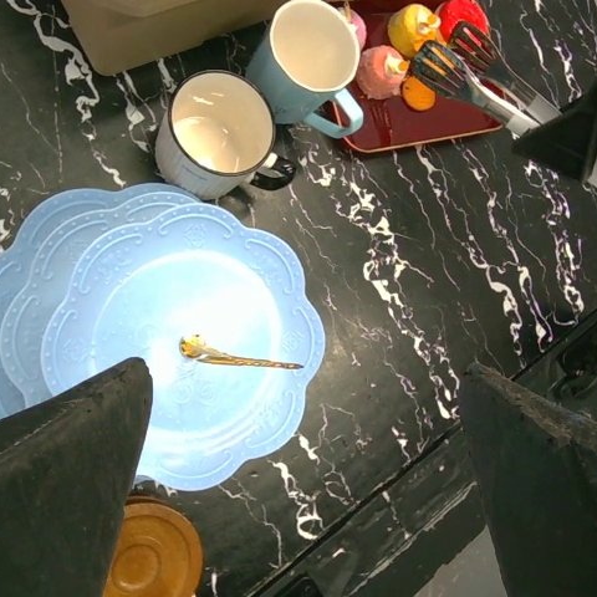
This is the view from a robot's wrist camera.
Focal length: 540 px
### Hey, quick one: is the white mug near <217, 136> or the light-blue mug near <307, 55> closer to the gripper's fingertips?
the white mug

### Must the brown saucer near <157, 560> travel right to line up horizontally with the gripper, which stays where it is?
yes

